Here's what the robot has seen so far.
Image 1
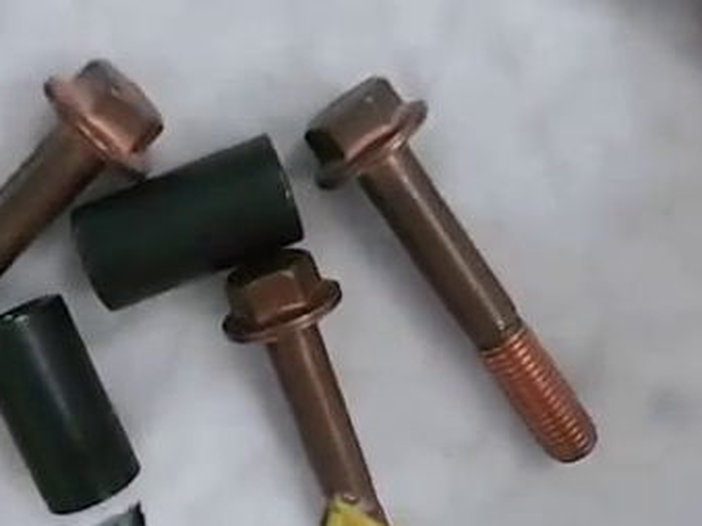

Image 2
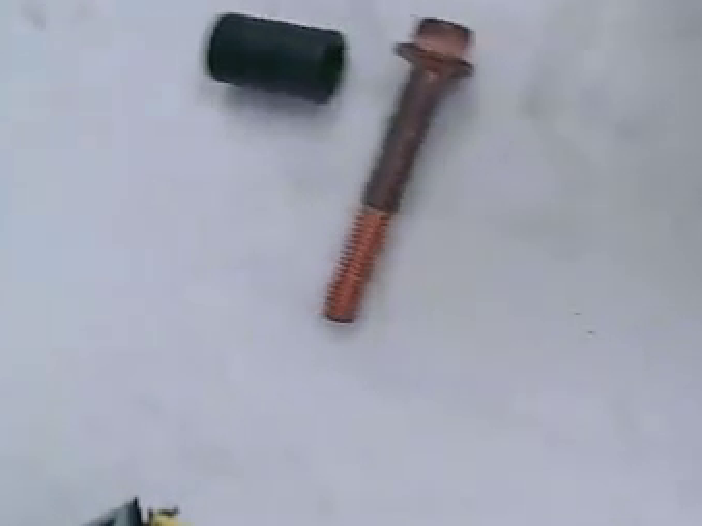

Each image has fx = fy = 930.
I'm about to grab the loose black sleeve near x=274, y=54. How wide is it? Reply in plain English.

Side to side, the width of the loose black sleeve near x=274, y=54 is about 18 mm.

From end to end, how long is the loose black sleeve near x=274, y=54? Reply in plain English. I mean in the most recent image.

The actual length of the loose black sleeve near x=274, y=54 is close to 37 mm.

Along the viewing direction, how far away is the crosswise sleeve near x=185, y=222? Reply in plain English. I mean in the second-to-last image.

The camera's distance to the crosswise sleeve near x=185, y=222 comes out to 154 mm.

